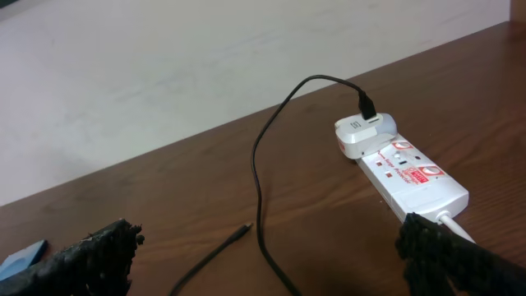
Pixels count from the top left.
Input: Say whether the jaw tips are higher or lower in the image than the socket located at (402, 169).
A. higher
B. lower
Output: B. lower
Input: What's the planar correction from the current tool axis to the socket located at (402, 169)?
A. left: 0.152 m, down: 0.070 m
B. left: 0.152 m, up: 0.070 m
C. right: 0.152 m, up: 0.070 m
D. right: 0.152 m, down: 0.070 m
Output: D. right: 0.152 m, down: 0.070 m
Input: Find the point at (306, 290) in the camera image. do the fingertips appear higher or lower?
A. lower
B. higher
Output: B. higher
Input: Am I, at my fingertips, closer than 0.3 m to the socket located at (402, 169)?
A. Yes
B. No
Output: A. Yes
